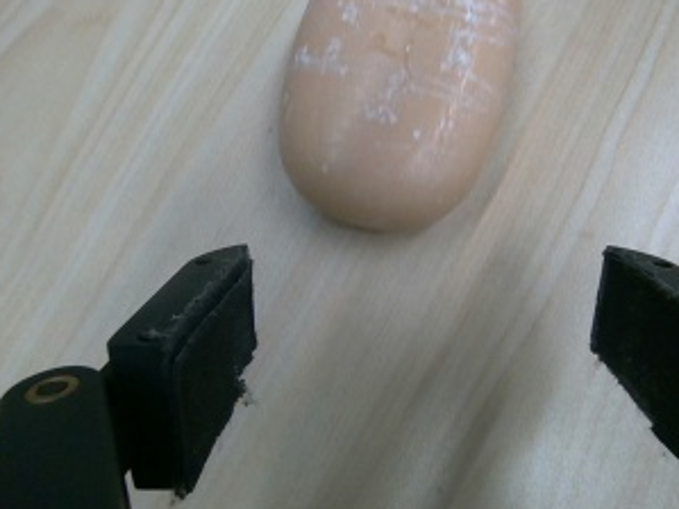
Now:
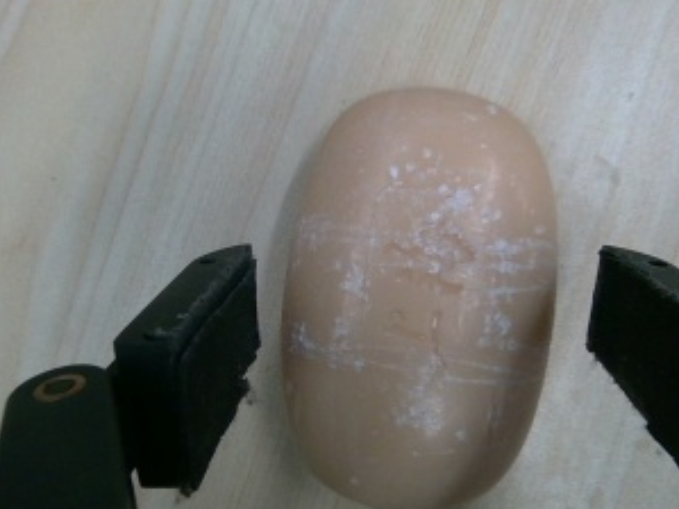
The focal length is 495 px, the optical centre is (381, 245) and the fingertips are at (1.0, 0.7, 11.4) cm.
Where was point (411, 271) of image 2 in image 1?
[395, 8]
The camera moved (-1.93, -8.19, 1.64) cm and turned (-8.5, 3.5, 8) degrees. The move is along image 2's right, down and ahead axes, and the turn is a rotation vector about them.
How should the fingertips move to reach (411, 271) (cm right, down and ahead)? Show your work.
Same point in image 1: (395, 8)
Lens distortion: small
Without the rotation = (395, 8) rotated by (8.5, -3.5, -8) degrees = (323, -88)
Disparity in y = -88 - 271 = -359 px
Pixels from centre = -88 - 245 = -333 px
Depth = (focal length * move down - pixels from centre * move ahead) / disparity = (495 * (-8.19) - (-333) * 1.64) / (-359) = (-4054.05 - (-546.12)) / (-359) = -3507.93 / (-359) = 9.8 cm
Right of the camera = (x - centre x) * depth / focal length = (411 - 381) * 9.8 / 495 = 0.6 cm
Down from the camera = (y - centre y) * depth / focal length = (271 - 245) * 9.8 / 495 = 0.5 cm
Offset = (right, down, depth) - fingertips = (0.6, 0.5, 9.8) - (1.0, 0.7, 11.4) = (-0.4, -0.2, -1.6) cm
Between the fingers? yes
